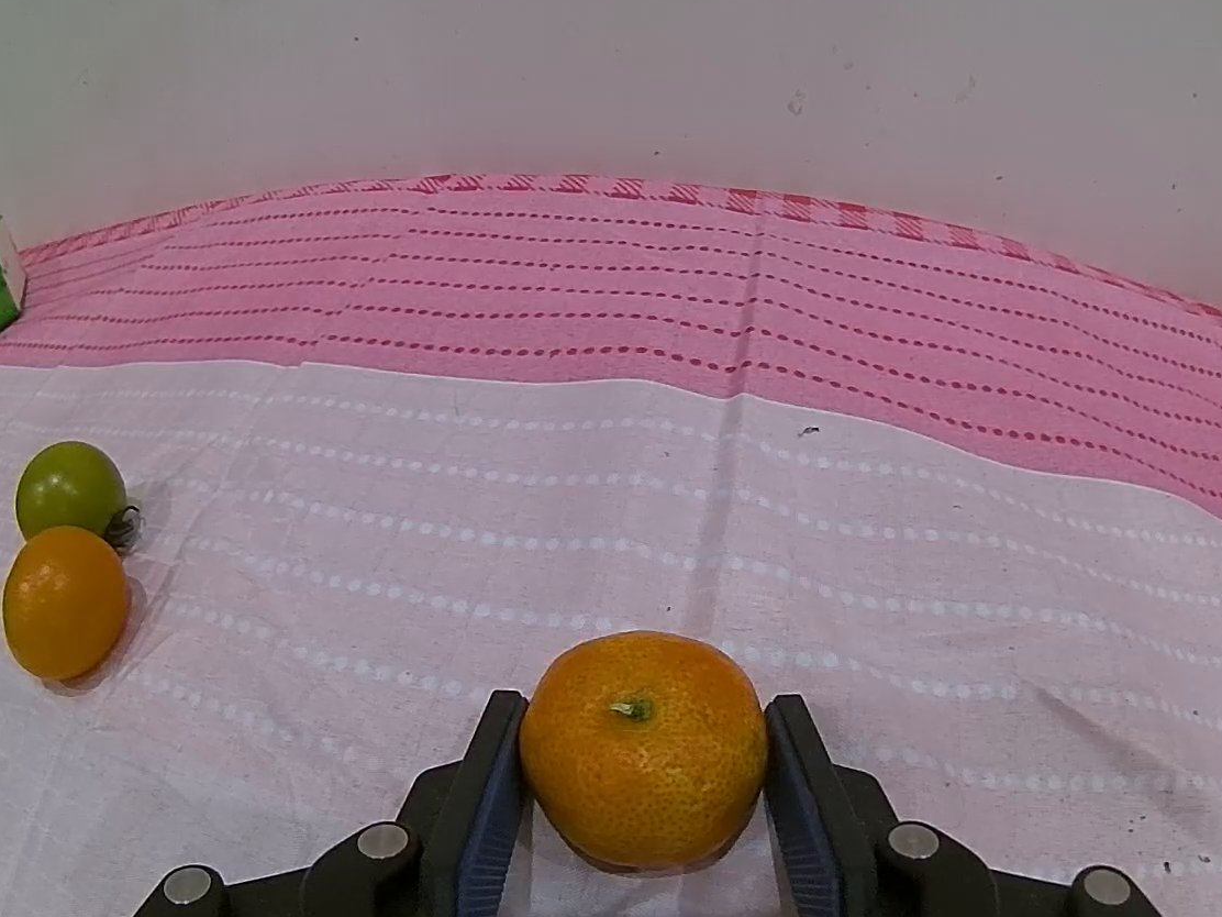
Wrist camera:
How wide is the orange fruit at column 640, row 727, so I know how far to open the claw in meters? 0.039m
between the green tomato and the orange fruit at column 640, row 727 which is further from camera the green tomato
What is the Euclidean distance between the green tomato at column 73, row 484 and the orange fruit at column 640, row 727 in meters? 0.160m
